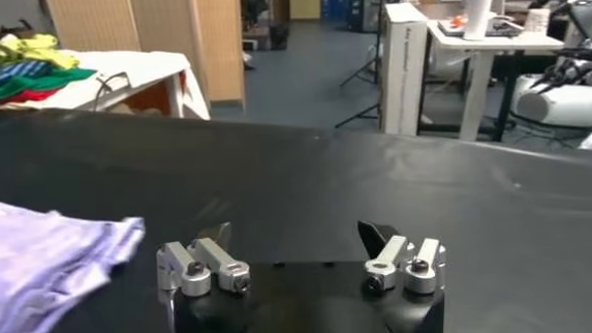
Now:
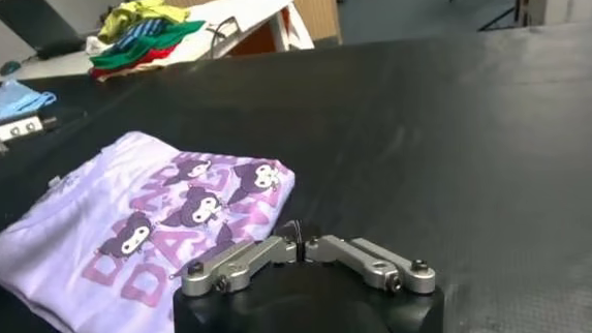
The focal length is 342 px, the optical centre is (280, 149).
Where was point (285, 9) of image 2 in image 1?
[182, 73]
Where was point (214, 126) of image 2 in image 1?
[65, 178]
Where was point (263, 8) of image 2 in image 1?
[159, 69]
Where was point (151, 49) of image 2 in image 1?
[27, 90]
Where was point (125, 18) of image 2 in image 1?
[3, 54]
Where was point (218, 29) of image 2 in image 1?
[107, 81]
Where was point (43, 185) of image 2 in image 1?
out of view
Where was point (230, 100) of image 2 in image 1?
[90, 155]
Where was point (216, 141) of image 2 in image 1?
[61, 192]
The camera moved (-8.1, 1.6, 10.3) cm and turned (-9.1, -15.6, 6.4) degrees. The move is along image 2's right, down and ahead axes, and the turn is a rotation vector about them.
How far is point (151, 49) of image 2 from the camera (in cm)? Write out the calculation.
Same point in image 1: (27, 90)
Lens distortion: small
Without the rotation = (27, 90) rotated by (9.1, 15.6, -6.4) degrees = (137, 66)
Disparity in y = 66 - 49 = 17 px
Pixels from centre = 66 - 149 = -83 px
Depth = (focal length * move down - pixels from centre * move ahead) / disparity = (342 * 1.6 - (-83) * 10.3) / 17 = (547.2 - (-854.9)) / 17 = 1402.1 / 17 = 82.5 cm
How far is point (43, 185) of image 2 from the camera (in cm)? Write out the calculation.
Same point in image 1: out of view, so can't triangulate
Estimated depth ≈ 49.4 cm
